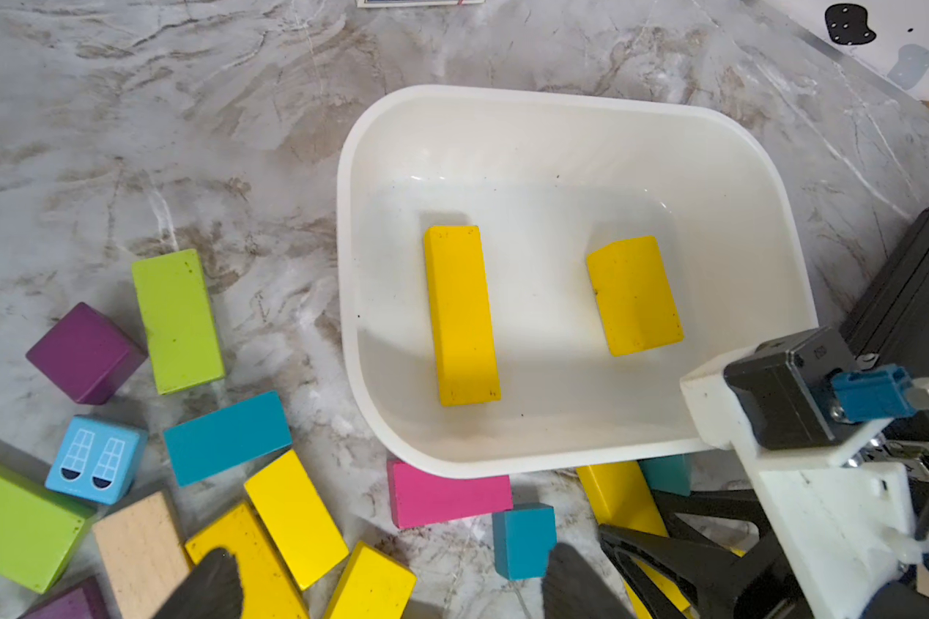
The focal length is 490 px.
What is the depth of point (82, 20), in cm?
25.8
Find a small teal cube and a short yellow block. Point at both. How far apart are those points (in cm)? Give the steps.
Small teal cube: at (96, 464), depth ~ 20.5 cm
Short yellow block: at (291, 509), depth ~ 21.5 cm
Gap across the image ~ 8.2 cm
Depth gap = 21.5 - 20.5 = 1.0 cm
Total distance = sqrt(gap across the image**2 + depth gap**2) = sqrt(8.2**2 + 1.0**2) = 8.3 cm
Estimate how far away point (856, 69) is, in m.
0.412
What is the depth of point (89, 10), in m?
0.260
